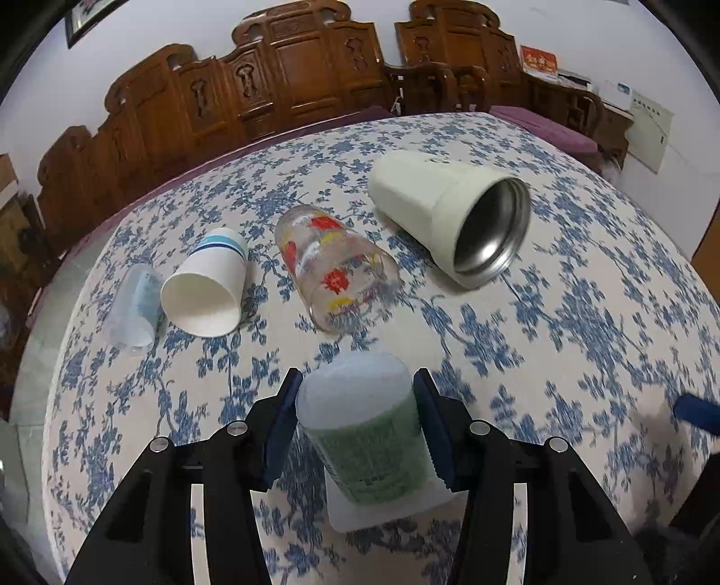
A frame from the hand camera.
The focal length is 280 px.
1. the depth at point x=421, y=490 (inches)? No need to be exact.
It's about 5 in away.
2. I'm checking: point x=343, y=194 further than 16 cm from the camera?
yes
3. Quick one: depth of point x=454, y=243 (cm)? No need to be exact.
About 16 cm from the camera.
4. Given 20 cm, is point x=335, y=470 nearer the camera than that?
yes
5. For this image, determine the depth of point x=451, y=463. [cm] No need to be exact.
Maybe 7 cm.
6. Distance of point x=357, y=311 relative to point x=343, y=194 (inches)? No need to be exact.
They're about 7 in apart.
